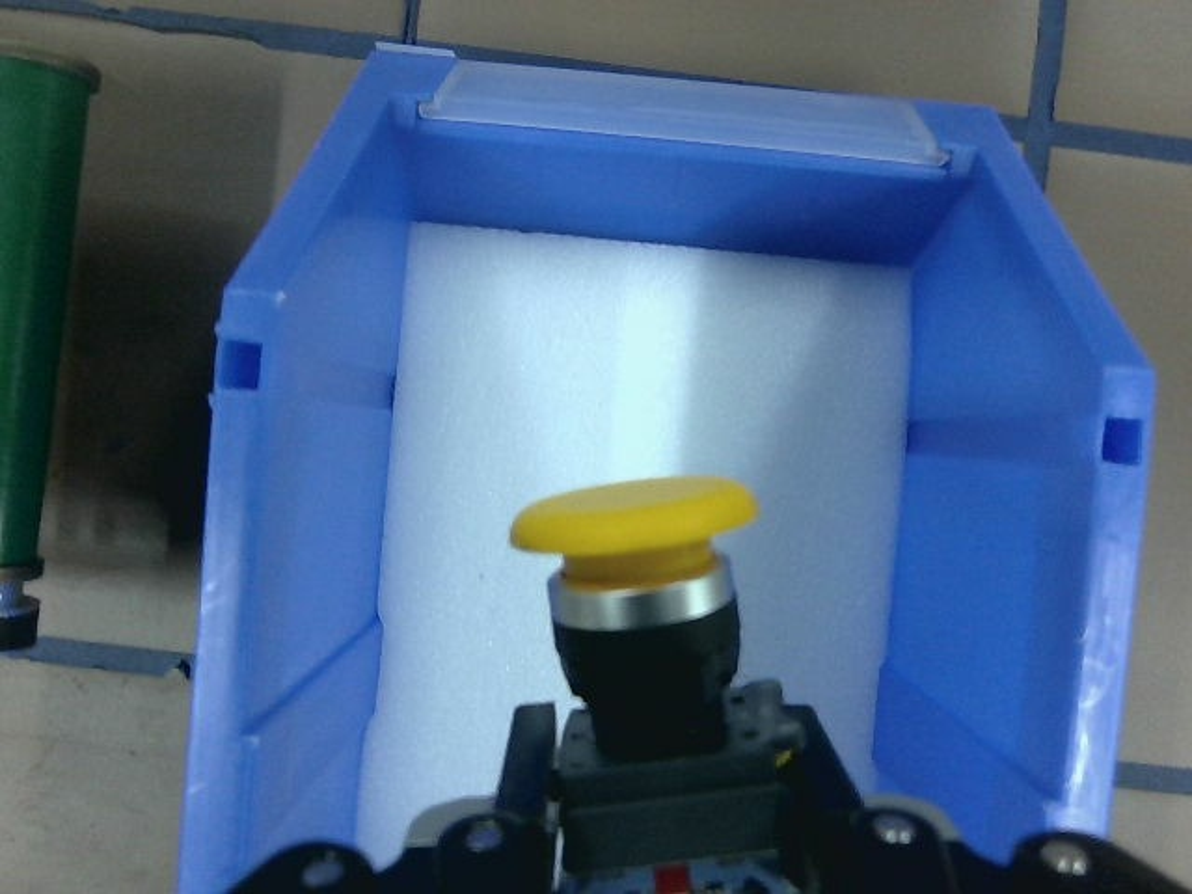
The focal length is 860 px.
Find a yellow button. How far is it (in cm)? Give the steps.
Location: (630, 531)
Edge pixels: (519, 548), (752, 519)
Span in the image = sqrt((752 - 519)**2 + (548 - 519)**2) = 235 px
True span ~ 4.0 cm
Distance from the camera = focal length * true span / span in the image = 860 * 4.0 / 235 = 14.6 cm
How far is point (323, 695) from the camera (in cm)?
23.4
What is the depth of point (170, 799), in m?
0.323
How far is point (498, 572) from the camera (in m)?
0.292
